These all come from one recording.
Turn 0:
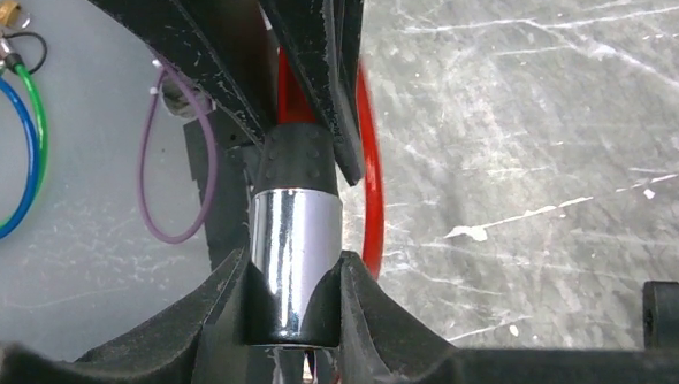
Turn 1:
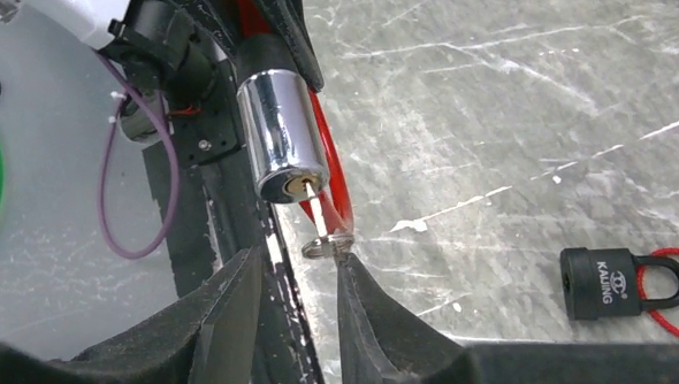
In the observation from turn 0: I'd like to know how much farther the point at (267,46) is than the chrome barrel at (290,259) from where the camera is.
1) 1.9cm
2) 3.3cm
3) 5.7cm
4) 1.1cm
2)
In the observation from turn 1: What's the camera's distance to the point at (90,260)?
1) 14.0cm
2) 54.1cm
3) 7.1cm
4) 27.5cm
2)
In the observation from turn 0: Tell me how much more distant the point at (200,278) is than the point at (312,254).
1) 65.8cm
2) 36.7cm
2)
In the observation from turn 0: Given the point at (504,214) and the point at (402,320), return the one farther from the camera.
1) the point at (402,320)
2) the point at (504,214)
2)
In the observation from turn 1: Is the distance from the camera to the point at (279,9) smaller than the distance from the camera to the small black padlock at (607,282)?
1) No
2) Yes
2)
